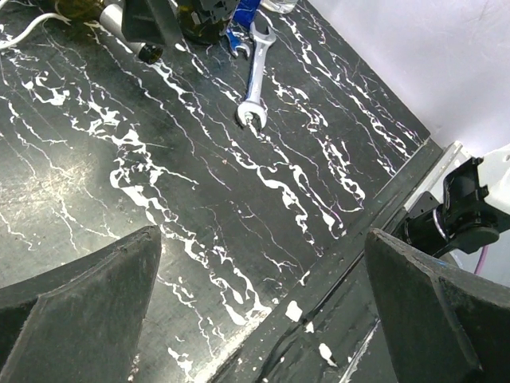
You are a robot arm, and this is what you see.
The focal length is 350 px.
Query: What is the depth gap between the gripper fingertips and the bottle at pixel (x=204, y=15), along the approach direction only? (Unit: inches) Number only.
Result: 15.4
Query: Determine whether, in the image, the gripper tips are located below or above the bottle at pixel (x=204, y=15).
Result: below
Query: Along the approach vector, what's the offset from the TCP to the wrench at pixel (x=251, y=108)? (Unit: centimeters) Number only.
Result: 30.9
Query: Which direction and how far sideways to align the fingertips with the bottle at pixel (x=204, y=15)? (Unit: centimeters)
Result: left: 8.1
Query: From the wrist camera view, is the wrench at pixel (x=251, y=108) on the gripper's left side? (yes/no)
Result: yes
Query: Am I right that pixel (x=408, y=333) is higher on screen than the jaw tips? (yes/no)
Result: no
